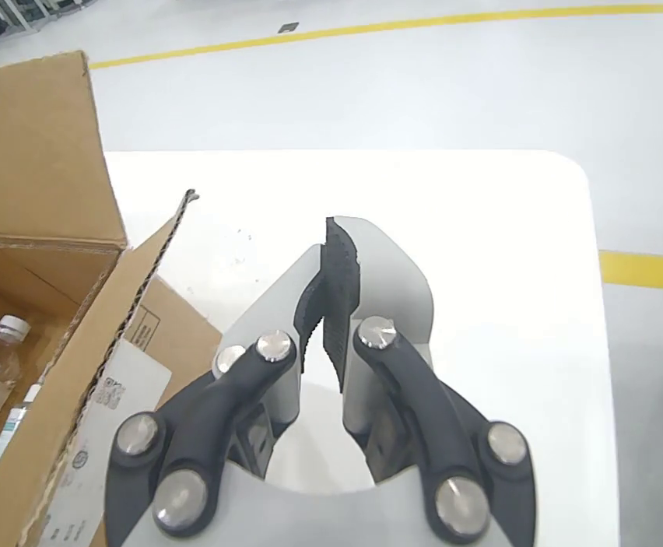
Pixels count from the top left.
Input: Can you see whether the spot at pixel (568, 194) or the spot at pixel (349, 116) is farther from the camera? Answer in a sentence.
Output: The spot at pixel (349, 116) lies farther out.
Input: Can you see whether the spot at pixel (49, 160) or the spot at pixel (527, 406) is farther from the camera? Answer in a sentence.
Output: The spot at pixel (527, 406) lies farther out.
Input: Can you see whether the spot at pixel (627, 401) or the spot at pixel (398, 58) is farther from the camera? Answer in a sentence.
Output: The spot at pixel (398, 58) lies farther out.
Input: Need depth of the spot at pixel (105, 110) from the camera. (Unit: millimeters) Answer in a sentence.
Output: It's roughly 2125 millimetres from the lens.
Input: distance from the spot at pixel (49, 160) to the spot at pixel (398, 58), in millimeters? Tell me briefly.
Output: roughly 1858 millimetres
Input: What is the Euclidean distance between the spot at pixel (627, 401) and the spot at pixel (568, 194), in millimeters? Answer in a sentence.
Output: I'd say 655 millimetres.
